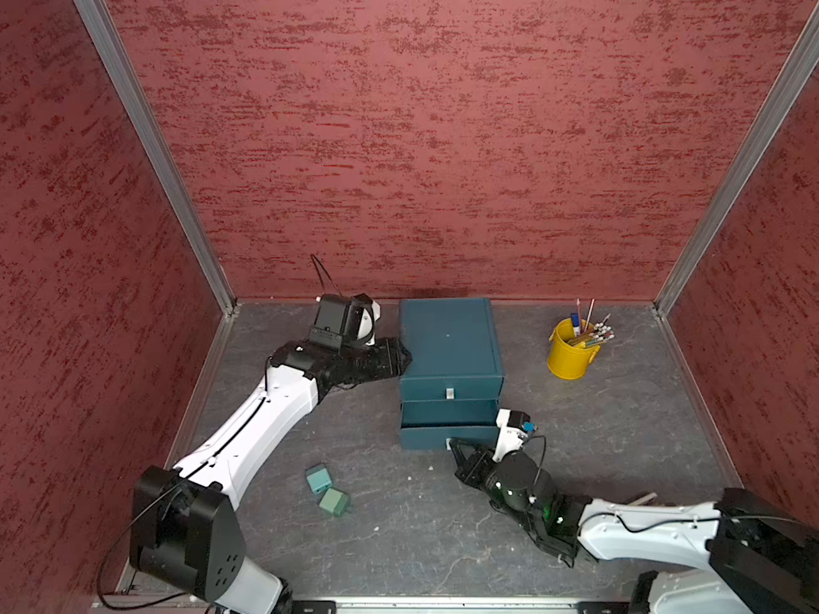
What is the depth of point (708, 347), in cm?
109.4
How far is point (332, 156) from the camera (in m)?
0.948
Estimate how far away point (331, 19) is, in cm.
75.7
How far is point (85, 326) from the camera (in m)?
0.750
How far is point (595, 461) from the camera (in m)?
0.955
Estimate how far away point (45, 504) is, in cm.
67.5
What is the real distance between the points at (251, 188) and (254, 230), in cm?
11.7
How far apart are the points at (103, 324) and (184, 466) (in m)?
0.496
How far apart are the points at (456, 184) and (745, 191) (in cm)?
61.0
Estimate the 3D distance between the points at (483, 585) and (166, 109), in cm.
106.9
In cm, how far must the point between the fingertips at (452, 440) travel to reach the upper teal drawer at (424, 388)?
10.7
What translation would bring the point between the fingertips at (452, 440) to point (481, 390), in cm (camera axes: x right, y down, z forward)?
5.4, -8.9, 1.2
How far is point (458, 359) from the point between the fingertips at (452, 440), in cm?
14.7
